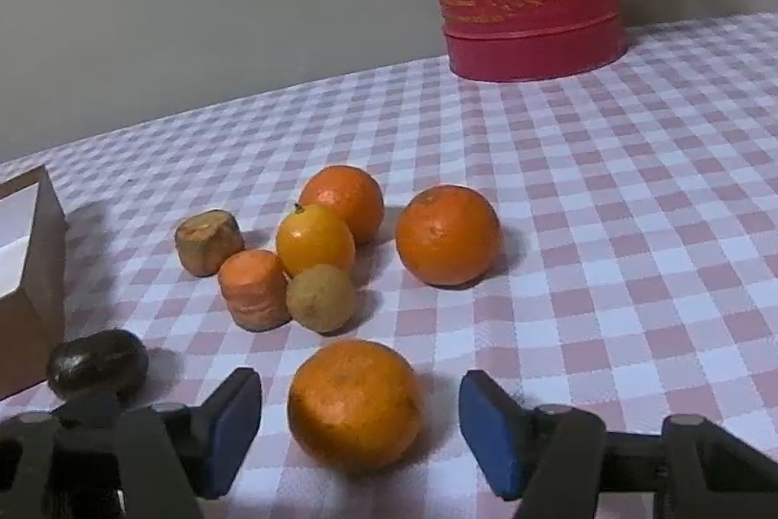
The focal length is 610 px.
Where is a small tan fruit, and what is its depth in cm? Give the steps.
Position in the image: (322, 294)
Edge pixels: (298, 322), (347, 273)
Size in pixels = sqrt((347 - 298)^2 + (322 - 273)^2) = 69 px
True size ≈ 2.5 cm
Distance from the camera = focal length * true size / size in pixels = 610 * 2.5 / 69 = 22.1 cm
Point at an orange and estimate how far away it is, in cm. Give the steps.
Position in the image: (354, 397)
Edge pixels: (287, 411), (419, 401)
Size in pixels = sqrt((419 - 287)^2 + (411 - 401)^2) = 132 px
True size ≈ 3.0 cm
Distance from the camera = focal length * true size / size in pixels = 610 * 3.0 / 132 = 13.9 cm
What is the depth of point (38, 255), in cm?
28.7
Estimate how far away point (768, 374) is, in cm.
15.3
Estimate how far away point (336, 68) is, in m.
0.60
